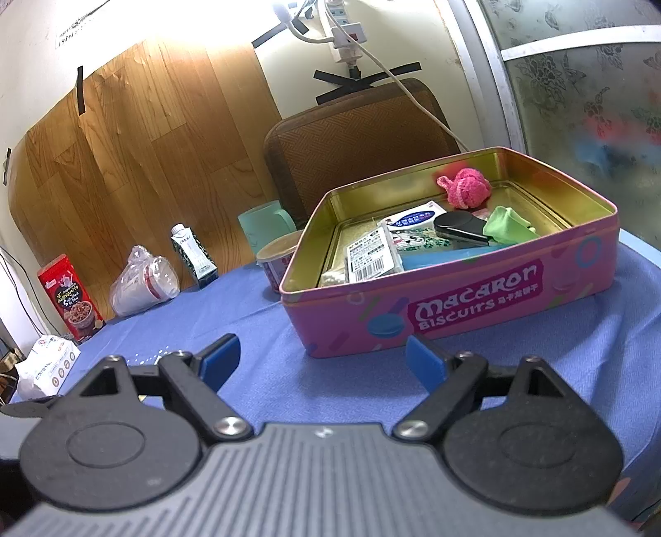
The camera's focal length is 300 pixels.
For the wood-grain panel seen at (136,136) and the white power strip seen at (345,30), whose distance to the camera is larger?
wood-grain panel
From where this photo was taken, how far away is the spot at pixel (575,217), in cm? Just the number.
24.8
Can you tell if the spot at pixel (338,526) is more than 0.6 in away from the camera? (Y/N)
Y
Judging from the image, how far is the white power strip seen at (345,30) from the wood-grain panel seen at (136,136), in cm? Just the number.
46.1
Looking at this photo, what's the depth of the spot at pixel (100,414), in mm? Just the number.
50
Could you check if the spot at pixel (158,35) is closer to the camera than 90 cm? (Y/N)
Y
